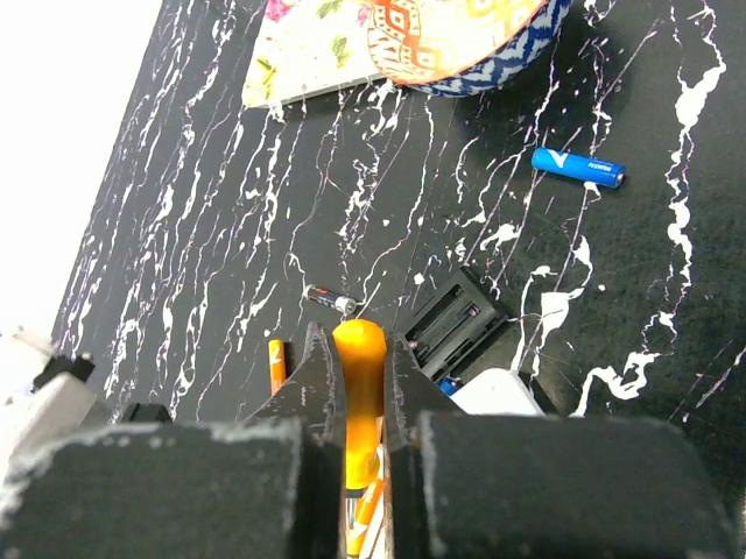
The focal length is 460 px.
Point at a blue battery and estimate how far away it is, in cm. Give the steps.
Pixel: (604, 174)
Opposite edges: (532, 155), (624, 178)
Span in pixels = sqrt((624 - 532)**2 + (178 - 155)**2) = 95 px
Actual span ~ 4.4 cm
Depth = focal length * actual span / span in pixels = 460 * 4.4 / 95 = 21.3 cm
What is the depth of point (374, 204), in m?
0.303
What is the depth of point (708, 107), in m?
0.192
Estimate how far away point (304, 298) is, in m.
0.324
